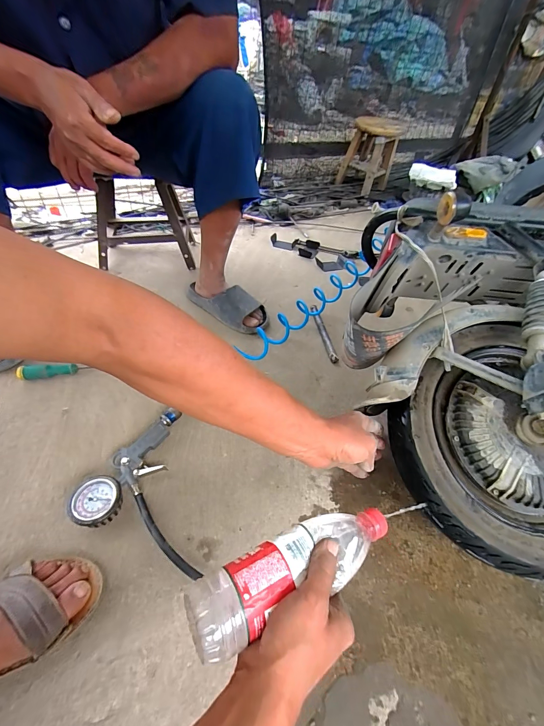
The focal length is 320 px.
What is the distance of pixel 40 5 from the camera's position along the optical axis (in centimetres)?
51.0

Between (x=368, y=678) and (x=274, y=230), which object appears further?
(x=274, y=230)

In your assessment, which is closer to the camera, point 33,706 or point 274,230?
point 33,706

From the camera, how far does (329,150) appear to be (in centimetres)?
157.8

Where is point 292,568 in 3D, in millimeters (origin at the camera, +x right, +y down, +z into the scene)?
(19, 190, 296)

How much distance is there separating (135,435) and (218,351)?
15.25 inches

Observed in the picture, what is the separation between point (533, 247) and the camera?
1.655ft

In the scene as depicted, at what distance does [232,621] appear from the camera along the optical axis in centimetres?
26.7

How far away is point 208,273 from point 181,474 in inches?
19.28

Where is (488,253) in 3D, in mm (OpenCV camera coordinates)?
(343, -173, 506)

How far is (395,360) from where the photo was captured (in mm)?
468

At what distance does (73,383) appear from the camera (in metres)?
0.671

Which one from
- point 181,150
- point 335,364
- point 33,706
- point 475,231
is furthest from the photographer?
point 335,364

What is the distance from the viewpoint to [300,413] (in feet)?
1.119

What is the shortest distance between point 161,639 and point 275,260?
977mm

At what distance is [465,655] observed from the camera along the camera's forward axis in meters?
0.406

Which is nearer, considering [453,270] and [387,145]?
[453,270]

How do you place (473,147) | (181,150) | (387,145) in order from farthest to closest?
(473,147), (387,145), (181,150)

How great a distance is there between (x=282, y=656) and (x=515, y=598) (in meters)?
0.408

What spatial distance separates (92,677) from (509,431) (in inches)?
23.65

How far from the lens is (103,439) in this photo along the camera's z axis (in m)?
0.582

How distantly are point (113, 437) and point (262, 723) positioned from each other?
476 millimetres

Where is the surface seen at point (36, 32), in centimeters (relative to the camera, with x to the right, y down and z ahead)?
(-38.1, -53.5, 51.7)
